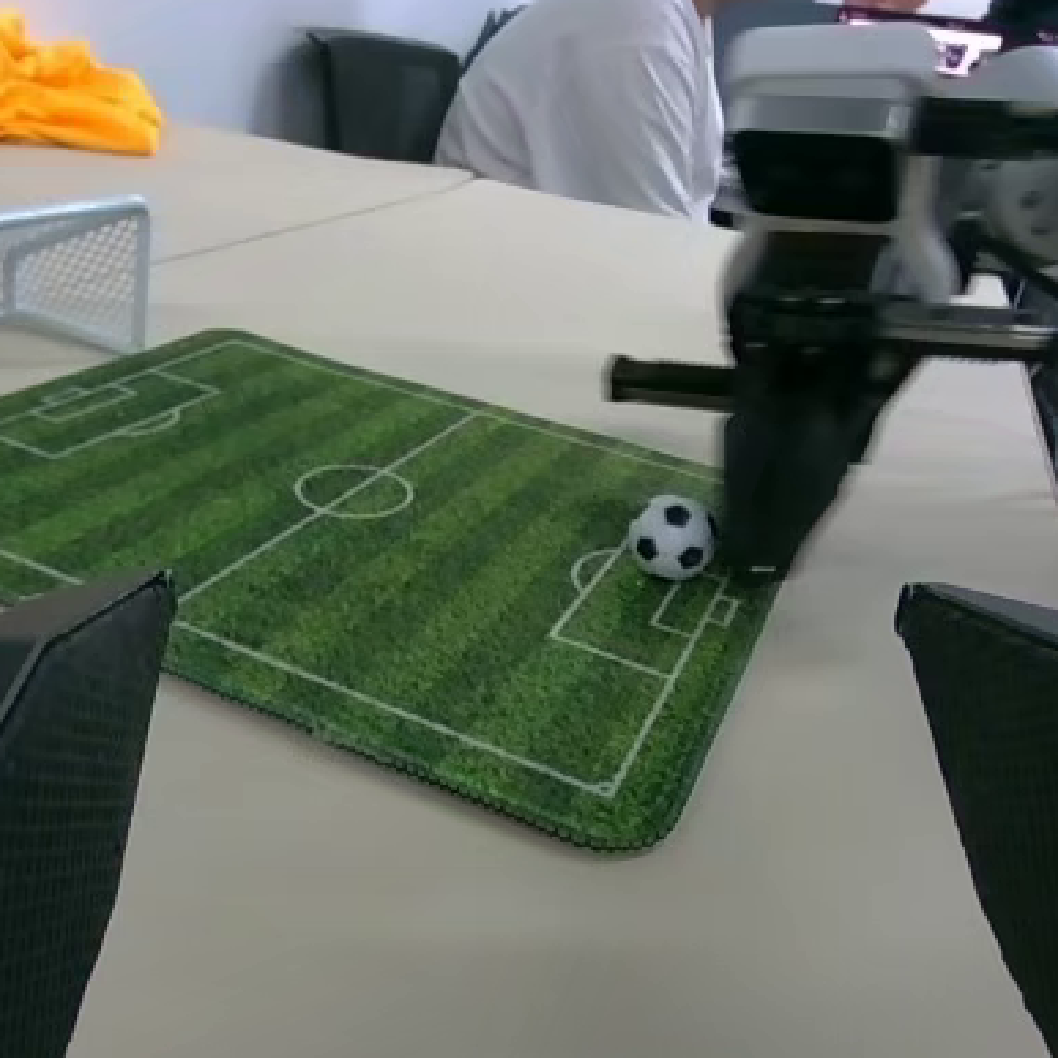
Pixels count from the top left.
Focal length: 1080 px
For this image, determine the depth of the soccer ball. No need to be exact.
28 cm

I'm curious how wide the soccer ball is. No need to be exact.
2 cm

